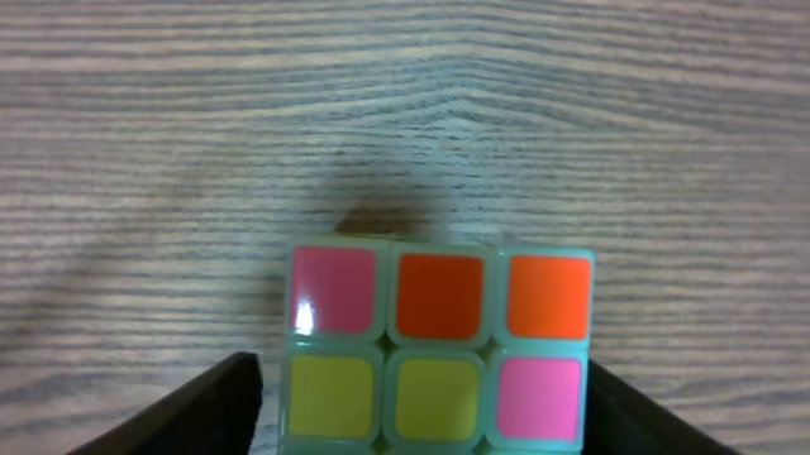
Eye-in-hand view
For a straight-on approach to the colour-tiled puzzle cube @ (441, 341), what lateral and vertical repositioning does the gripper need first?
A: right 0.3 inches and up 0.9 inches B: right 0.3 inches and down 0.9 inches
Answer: A
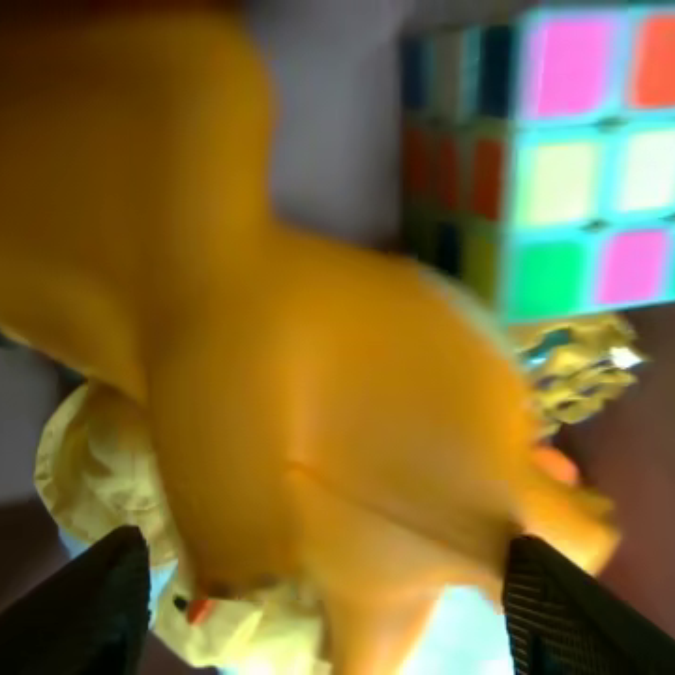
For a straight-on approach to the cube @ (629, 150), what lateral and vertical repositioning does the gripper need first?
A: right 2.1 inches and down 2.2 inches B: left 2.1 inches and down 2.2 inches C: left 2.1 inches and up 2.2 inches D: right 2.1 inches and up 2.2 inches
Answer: D
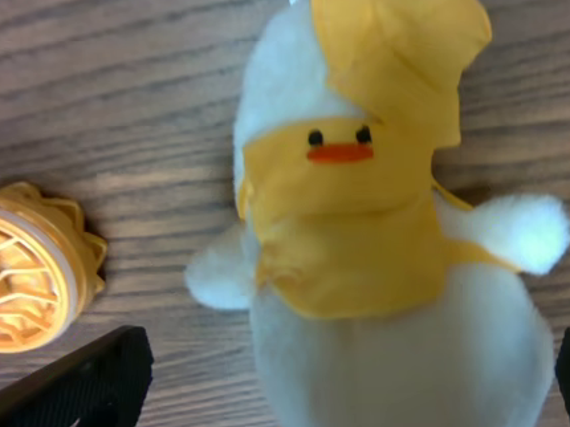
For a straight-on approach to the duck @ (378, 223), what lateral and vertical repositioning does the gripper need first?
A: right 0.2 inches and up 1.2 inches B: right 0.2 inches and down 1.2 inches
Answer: A
